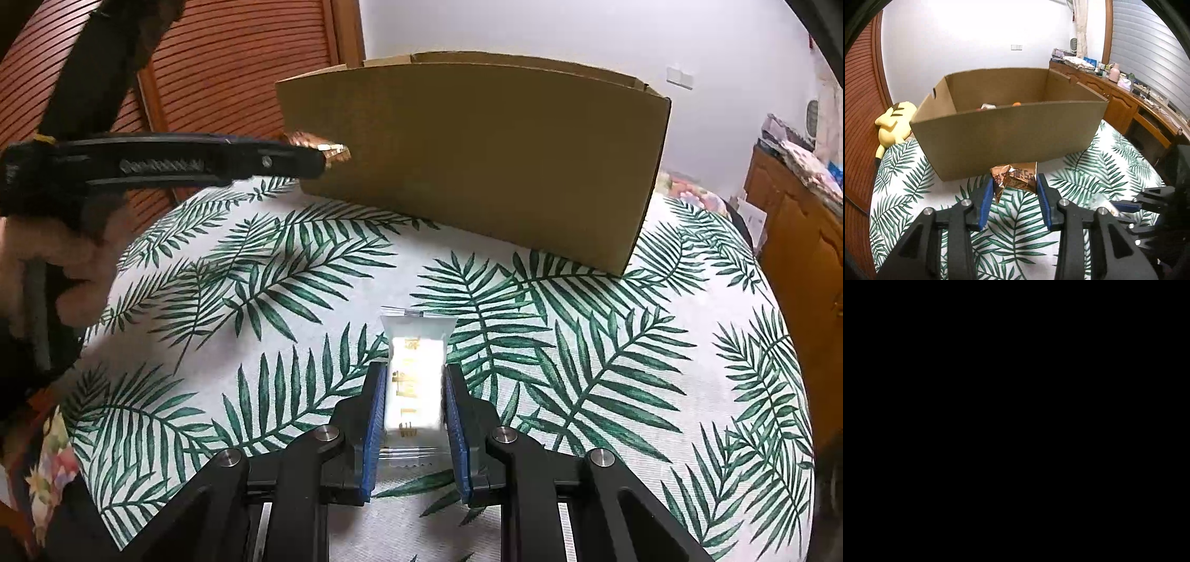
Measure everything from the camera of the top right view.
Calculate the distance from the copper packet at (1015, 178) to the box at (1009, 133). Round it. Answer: About 7 centimetres.
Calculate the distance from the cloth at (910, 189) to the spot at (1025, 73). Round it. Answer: About 40 centimetres.
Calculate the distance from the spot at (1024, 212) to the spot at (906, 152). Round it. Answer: About 30 centimetres.
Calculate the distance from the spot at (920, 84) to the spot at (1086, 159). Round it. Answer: About 205 centimetres.
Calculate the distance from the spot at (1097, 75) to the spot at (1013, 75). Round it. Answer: About 155 centimetres.
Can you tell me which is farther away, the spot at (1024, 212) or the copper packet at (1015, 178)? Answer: The spot at (1024, 212) is the more distant one.
